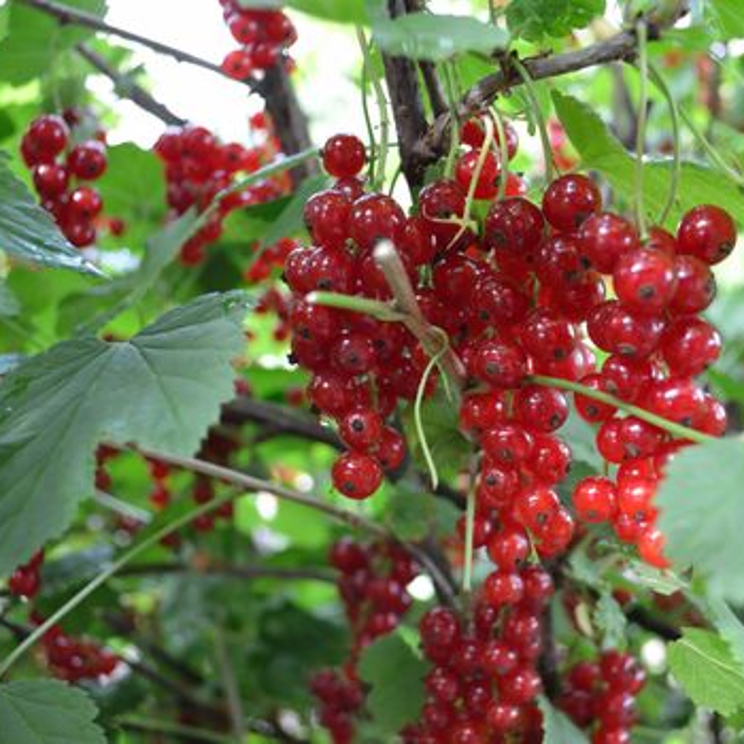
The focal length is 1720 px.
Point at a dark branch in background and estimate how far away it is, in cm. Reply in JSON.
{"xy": [305, 432], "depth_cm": 42.4}
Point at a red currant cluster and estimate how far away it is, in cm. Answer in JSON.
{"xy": [353, 339], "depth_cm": 30.7}
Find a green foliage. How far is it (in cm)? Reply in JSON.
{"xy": [86, 417], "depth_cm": 30.3}
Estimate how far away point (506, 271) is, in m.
0.31
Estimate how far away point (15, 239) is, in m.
0.32
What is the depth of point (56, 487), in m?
0.29
